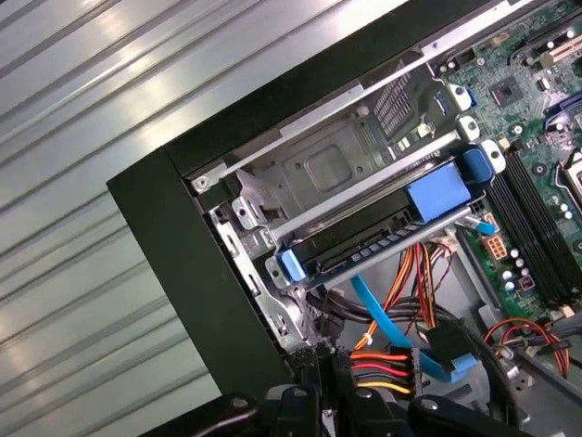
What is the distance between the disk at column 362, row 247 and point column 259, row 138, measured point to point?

0.078 meters

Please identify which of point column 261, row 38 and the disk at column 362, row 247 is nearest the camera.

the disk at column 362, row 247

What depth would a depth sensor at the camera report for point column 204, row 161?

0.179 meters

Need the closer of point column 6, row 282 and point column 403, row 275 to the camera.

point column 403, row 275

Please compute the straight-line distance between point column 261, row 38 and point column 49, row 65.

0.215 meters

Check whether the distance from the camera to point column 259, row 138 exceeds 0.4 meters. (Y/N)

N

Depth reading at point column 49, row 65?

0.365 meters

